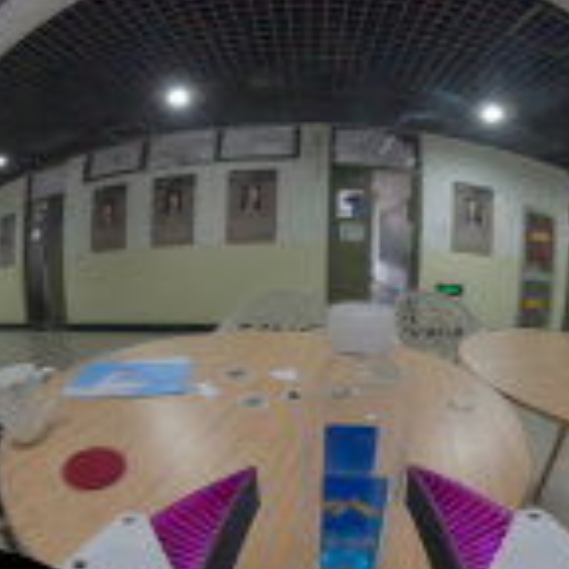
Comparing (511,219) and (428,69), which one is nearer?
(428,69)

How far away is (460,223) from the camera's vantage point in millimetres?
3890

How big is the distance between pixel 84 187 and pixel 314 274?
371.8cm

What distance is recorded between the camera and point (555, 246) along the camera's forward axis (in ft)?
12.251

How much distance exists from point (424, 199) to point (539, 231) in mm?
1745

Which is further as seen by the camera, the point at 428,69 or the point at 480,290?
the point at 480,290

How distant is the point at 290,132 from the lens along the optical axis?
4.046 m

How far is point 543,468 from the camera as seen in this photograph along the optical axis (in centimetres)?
118.2

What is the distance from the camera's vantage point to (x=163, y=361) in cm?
73.6

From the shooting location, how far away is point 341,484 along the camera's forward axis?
6.18 inches

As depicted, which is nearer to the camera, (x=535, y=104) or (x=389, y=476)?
(x=389, y=476)

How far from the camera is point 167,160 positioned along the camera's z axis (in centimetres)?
427.3

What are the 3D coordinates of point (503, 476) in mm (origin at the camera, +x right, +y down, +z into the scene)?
(244, 209, 287)

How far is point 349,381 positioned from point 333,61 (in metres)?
2.919

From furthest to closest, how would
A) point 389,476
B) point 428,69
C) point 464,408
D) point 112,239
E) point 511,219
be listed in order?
point 112,239 → point 511,219 → point 428,69 → point 464,408 → point 389,476

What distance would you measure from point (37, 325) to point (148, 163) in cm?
322.5

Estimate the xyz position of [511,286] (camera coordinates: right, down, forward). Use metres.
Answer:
(2.974, -0.083, 3.886)

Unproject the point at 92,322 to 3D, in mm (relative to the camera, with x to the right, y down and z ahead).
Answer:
(-2938, 436, 4657)

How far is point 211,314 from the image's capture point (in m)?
4.418

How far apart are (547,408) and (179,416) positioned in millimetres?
613

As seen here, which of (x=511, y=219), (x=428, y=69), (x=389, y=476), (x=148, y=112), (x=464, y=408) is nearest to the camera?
(x=389, y=476)

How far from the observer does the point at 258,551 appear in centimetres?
22.2

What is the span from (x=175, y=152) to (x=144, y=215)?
93.7 cm
